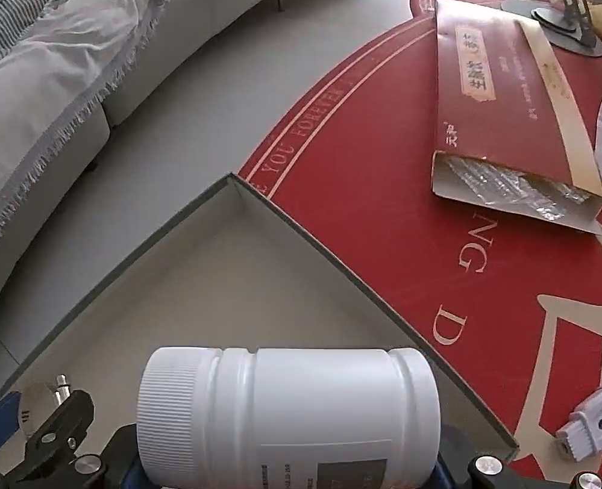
Not the pixel distance, the real one: how far is the red round table at pixel x=495, y=304 from the white plastic bottle at pixel x=288, y=427?
A) 10 inches
B) 6 inches
C) 29 inches
D) 17 inches
B
What's the distance from my viewpoint to pixel x=67, y=374?
A) 8 inches
B) 5 inches
A
Tell me if the tray at pixel x=224, y=256 is beyond 21 inches from the camera.
A) Yes
B) No
B
So how far is the white plug adapter at pixel x=593, y=424 from the tray at pixel x=224, y=256?
A) 9 inches
B) 14 inches
A
Tell me which of the white plastic bottle at pixel x=288, y=427 and pixel x=84, y=362 sits nearer to the lens.
A) the white plastic bottle at pixel x=288, y=427
B) pixel x=84, y=362
A
Does the long red box at pixel x=495, y=93 fall at a range of less than 20 inches from the camera?
A) Yes
B) No
A
what's the gap in depth from the red round table at pixel x=495, y=304 to pixel x=448, y=108
(Unit: inches) Round it.
2 inches
Between pixel x=31, y=395 and pixel x=200, y=143, how much farther out is the latter?
A) 60 inches
B) 31 inches
B
